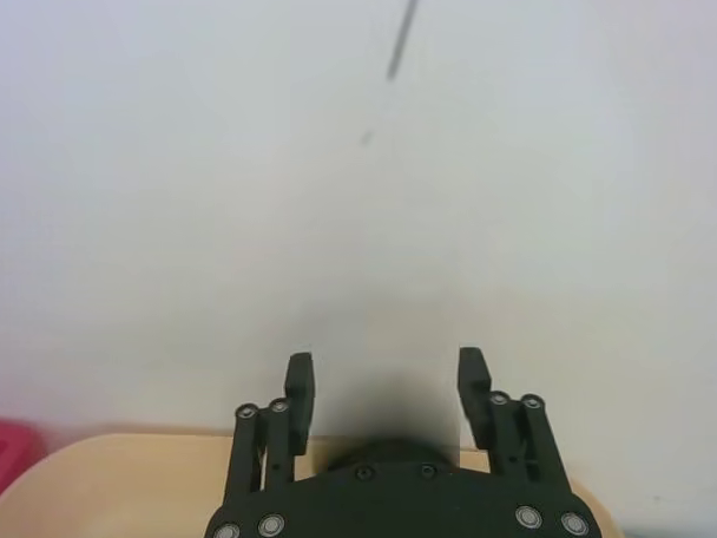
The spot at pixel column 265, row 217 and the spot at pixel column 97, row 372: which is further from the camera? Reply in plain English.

The spot at pixel column 97, row 372 sits farther back.

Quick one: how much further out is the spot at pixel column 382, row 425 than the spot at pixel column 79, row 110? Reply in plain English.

Roughly 111 mm.

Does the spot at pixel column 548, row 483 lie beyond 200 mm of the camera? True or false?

false

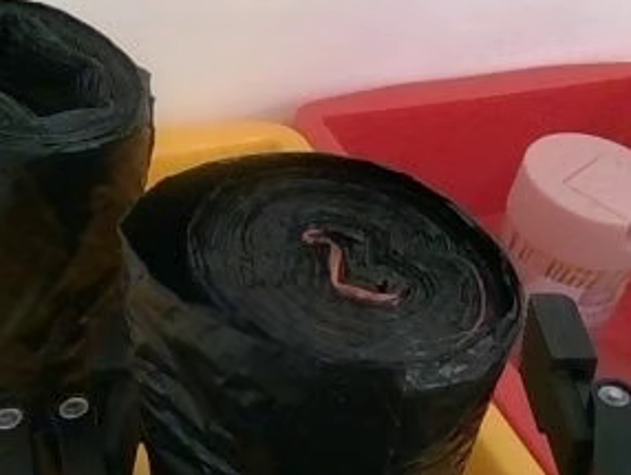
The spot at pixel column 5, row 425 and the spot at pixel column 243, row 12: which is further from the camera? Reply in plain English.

The spot at pixel column 243, row 12 sits farther back.

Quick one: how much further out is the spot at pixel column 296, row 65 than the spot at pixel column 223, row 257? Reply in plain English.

Roughly 186 mm.

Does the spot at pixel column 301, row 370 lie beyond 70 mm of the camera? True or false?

true

